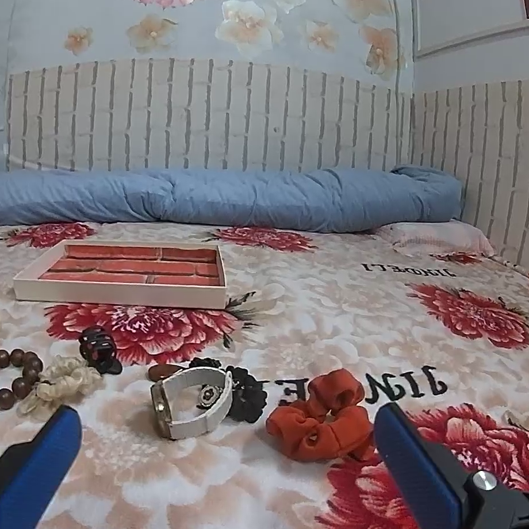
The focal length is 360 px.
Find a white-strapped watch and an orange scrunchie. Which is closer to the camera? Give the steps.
White-strapped watch: pixel (200, 376), depth ≈ 31.7 cm
Orange scrunchie: pixel (306, 436), depth ≈ 24.2 cm
Compare the depths: 24.2 < 31.7
Closer to the camera: orange scrunchie
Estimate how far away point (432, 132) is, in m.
1.206
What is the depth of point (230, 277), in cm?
64.9
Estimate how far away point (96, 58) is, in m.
1.152
